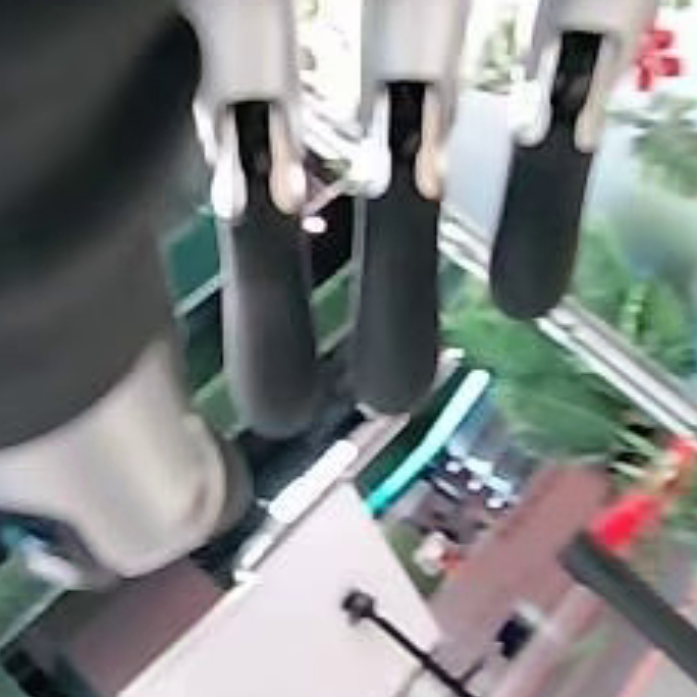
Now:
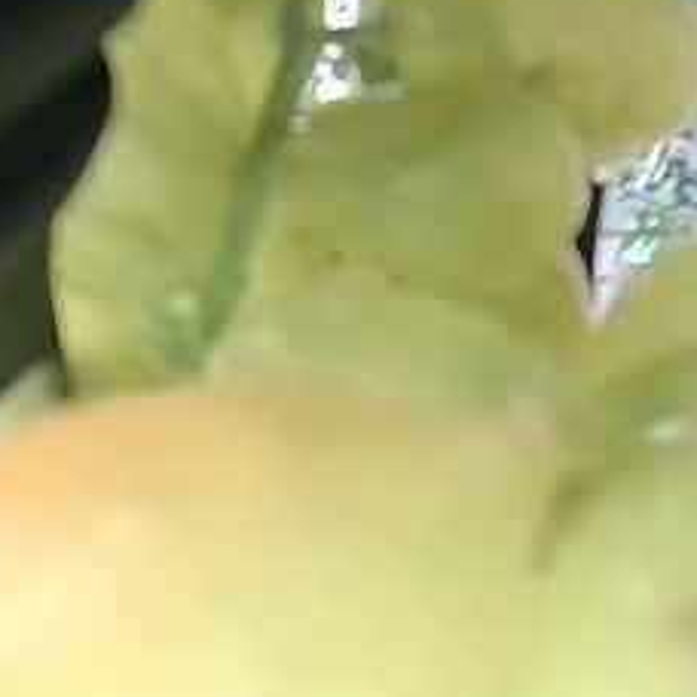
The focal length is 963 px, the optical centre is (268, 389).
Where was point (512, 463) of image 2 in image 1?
out of view
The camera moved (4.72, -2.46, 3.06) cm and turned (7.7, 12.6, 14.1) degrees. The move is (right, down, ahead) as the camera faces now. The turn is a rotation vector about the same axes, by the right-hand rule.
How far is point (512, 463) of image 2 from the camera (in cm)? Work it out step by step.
In image 1: out of view, so can't triangulate
Estimated depth ≈ 7.0 cm
